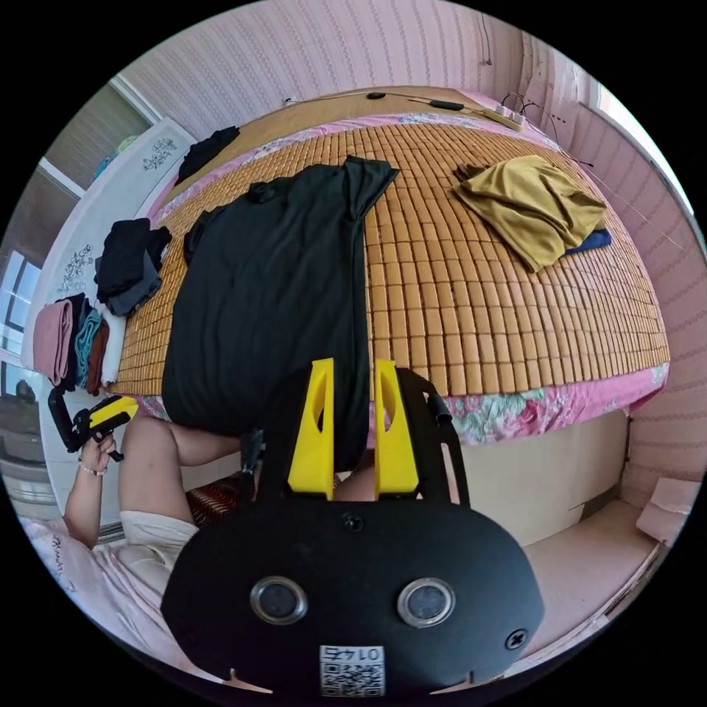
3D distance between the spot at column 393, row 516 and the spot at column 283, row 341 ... 0.28m
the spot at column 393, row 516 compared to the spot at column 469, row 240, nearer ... The spot at column 393, row 516
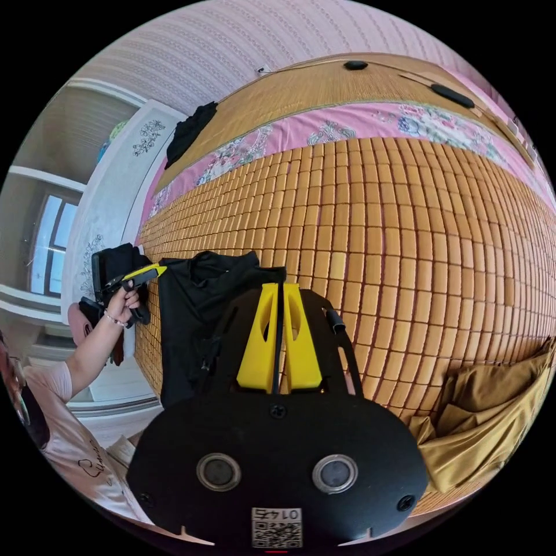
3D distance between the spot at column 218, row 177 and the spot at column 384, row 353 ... 0.57m
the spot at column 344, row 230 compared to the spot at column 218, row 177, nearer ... The spot at column 344, row 230
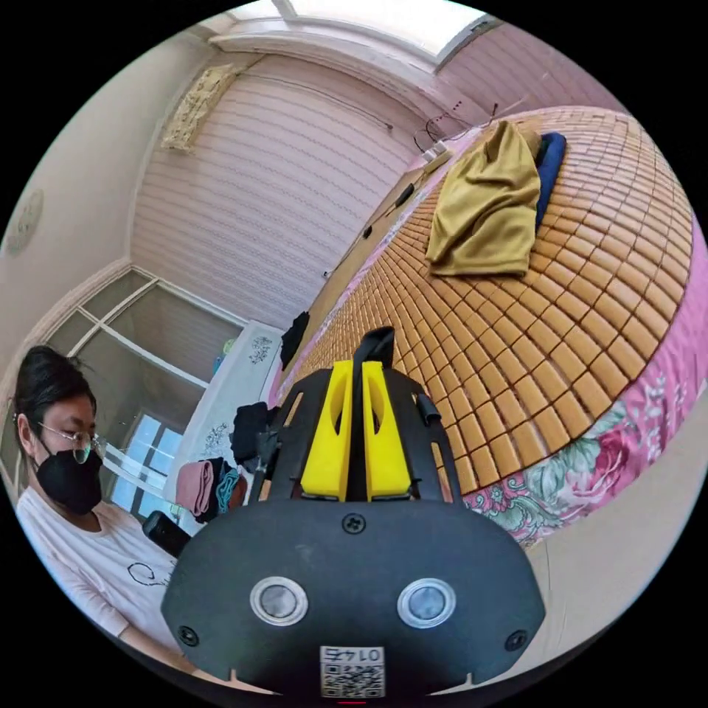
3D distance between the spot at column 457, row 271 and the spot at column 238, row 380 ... 1.72m
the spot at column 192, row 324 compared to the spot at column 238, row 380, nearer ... The spot at column 238, row 380
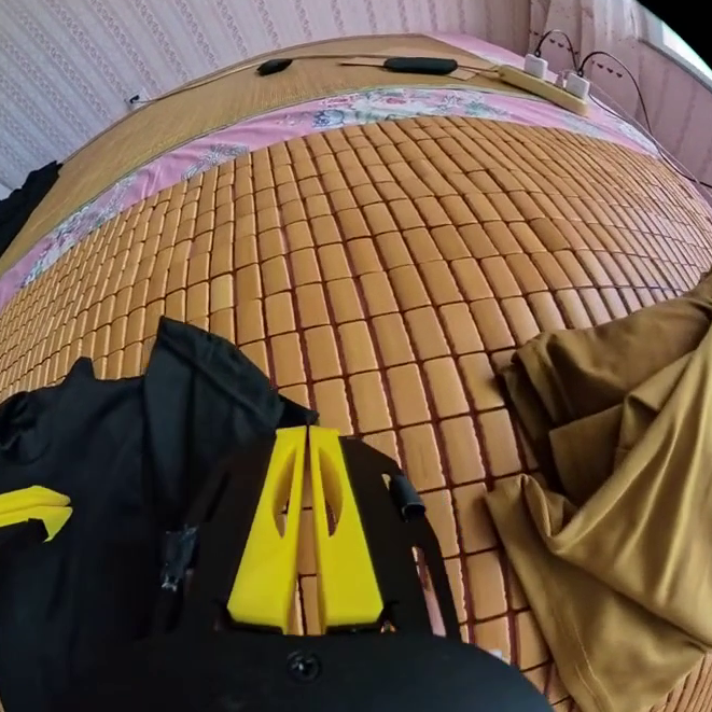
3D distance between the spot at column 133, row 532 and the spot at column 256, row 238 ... 0.26m
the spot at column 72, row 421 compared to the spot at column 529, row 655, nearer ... The spot at column 529, row 655
